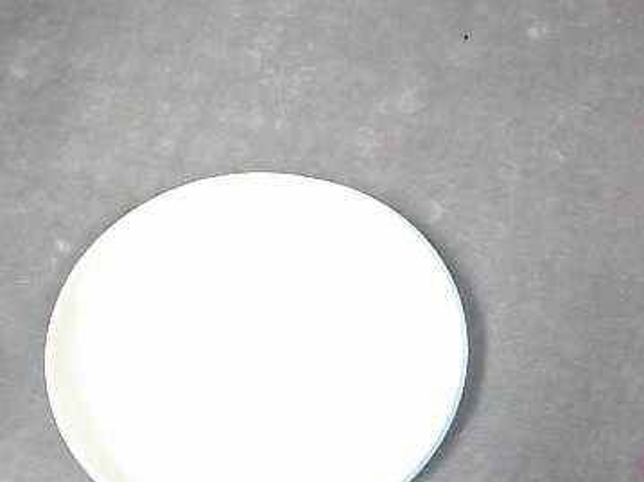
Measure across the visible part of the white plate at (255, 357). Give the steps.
True span ≈ 21.6 cm
Opposite edges: (45, 357), (469, 357)
Span in the image = 469 - 45 = 424 px
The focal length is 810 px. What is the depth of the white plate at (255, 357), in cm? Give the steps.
Distance = focal length * true span / span in the image = 810 * 21.6 / 424 = 41.3 cm
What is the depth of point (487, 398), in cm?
39.7
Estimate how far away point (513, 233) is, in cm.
43.2
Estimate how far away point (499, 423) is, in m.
0.391
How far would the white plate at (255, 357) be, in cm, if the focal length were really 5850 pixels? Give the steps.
Distance = focal length * true span / span in the image = 5850 * 21.6 / 424 = 298.0 cm
